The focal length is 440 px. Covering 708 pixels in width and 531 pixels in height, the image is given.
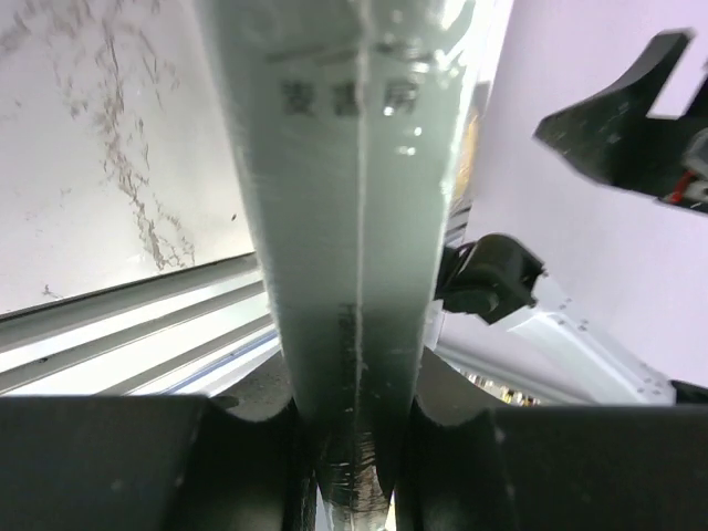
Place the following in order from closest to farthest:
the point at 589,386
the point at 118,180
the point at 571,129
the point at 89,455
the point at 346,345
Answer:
the point at 89,455 → the point at 346,345 → the point at 118,180 → the point at 571,129 → the point at 589,386

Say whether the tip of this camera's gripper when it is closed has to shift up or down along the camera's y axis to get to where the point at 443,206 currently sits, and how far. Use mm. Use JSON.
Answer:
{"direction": "up", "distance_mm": 26}

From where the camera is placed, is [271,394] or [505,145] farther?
[505,145]

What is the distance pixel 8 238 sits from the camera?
15.8 centimetres

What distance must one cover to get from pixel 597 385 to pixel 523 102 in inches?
17.88

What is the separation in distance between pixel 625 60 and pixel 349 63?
0.745 m

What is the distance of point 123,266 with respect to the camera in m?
0.203

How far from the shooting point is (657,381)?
0.455 metres

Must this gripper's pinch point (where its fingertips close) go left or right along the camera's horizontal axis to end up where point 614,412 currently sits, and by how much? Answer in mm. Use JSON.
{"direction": "right", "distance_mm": 22}

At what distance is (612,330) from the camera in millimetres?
714

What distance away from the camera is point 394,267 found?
58mm

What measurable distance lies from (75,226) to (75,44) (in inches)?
2.73

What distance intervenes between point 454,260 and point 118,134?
1.181 ft

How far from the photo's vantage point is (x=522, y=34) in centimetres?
66.7

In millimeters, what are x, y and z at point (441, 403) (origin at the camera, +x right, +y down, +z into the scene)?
(14, 24, 75)

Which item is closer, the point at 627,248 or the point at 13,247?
the point at 13,247

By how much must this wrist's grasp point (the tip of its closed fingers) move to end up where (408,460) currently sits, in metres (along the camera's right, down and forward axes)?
(0.011, 0.018, -0.067)

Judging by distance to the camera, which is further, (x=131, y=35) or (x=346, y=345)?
(x=131, y=35)

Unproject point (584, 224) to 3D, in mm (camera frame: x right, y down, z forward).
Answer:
(360, -69, 692)

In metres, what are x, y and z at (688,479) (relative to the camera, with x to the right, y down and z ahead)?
(0.023, 0.015, 0.030)

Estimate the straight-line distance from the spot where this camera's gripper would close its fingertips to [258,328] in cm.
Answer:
17.9

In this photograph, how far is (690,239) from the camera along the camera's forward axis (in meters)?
0.632

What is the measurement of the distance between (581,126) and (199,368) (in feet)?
0.905

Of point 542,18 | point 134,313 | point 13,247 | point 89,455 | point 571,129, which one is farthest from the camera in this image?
point 542,18

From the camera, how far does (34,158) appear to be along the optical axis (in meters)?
0.158

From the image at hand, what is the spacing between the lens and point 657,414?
3.4 centimetres

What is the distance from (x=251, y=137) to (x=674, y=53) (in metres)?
0.320
